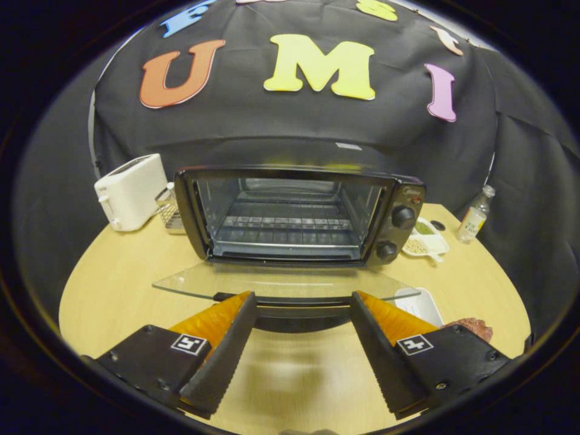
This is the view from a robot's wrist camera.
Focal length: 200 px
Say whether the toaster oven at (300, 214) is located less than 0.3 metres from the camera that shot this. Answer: No.
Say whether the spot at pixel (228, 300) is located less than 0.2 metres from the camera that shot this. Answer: Yes.
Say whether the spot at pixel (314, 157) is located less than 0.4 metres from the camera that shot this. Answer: Yes.
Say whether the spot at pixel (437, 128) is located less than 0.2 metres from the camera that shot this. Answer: No.
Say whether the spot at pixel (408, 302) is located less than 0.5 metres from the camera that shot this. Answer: Yes.
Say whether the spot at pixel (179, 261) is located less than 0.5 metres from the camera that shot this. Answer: Yes.
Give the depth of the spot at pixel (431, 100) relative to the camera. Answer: That's 0.435 metres.
